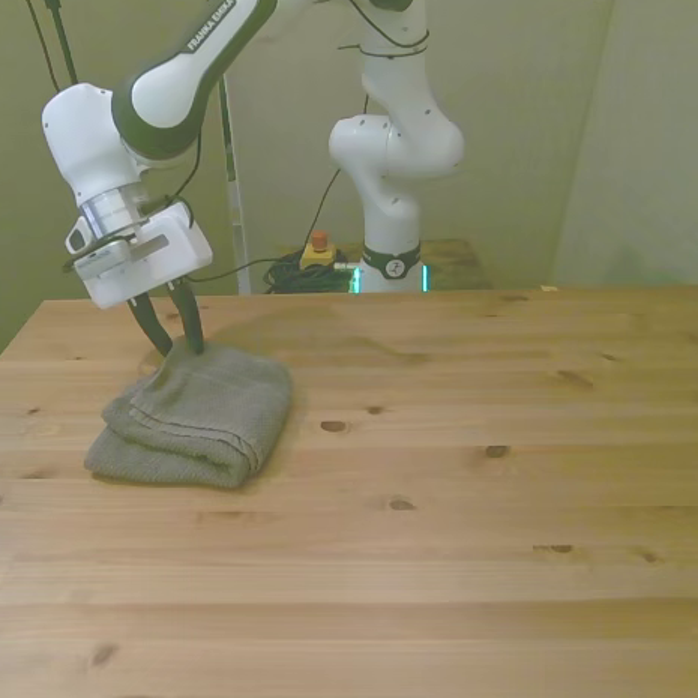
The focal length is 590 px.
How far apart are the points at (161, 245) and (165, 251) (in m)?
0.010
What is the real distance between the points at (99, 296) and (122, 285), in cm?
4.8
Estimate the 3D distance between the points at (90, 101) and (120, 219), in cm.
14.2
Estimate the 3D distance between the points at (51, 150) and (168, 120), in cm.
17.1
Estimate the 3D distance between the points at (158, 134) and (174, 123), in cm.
2.1
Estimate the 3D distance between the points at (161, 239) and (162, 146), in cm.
11.4
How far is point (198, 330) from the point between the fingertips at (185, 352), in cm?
4.3
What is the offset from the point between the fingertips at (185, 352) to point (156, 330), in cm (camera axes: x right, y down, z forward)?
-3.9, -2.8, 0.4
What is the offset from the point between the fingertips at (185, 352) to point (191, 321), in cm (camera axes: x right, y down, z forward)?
1.5, -3.9, -3.5
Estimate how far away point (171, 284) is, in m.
0.738
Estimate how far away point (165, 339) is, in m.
0.801
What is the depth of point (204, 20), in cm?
65.3
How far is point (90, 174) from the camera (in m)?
0.699
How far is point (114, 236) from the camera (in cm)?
72.4
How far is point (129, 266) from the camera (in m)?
0.749
